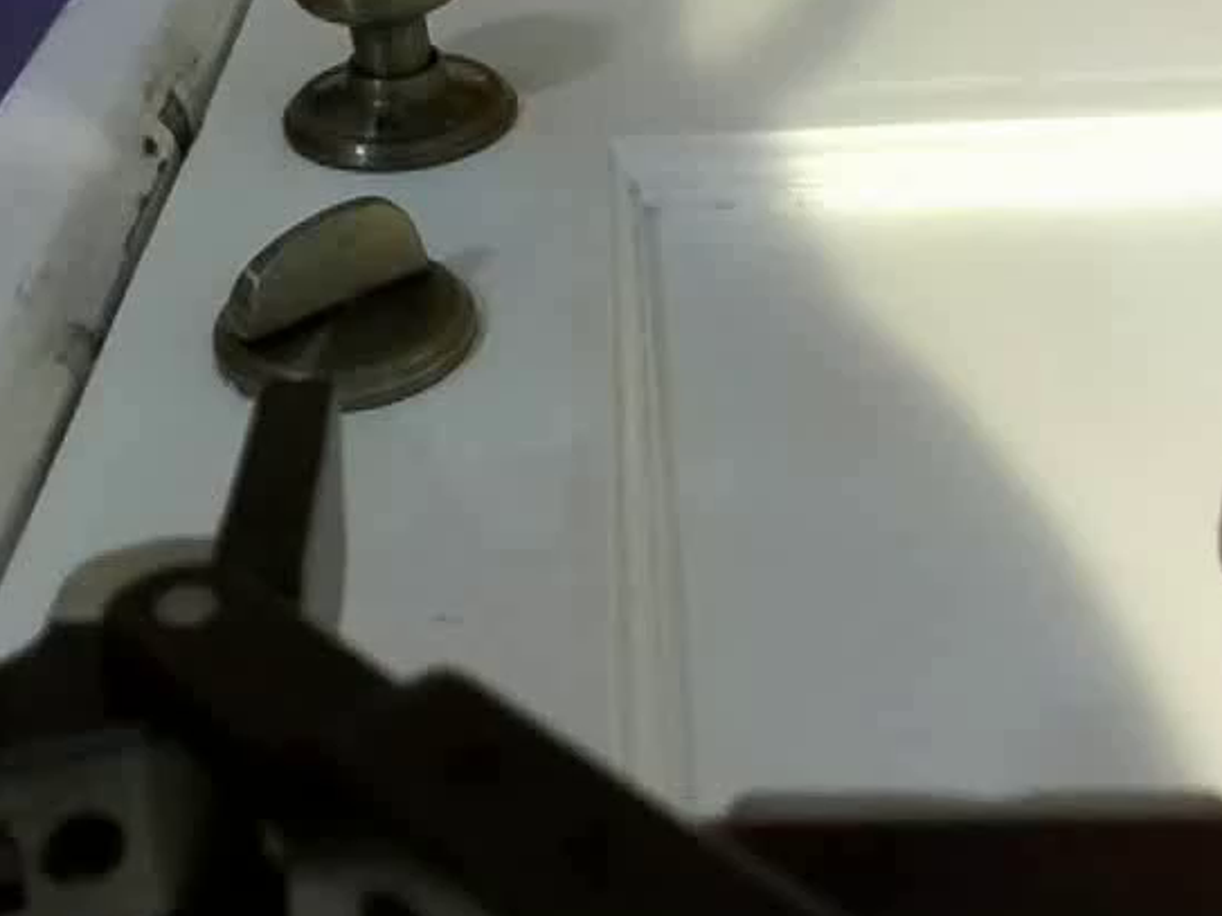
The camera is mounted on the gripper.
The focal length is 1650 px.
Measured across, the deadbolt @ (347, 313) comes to 56 mm.
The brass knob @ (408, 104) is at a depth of 486 mm.
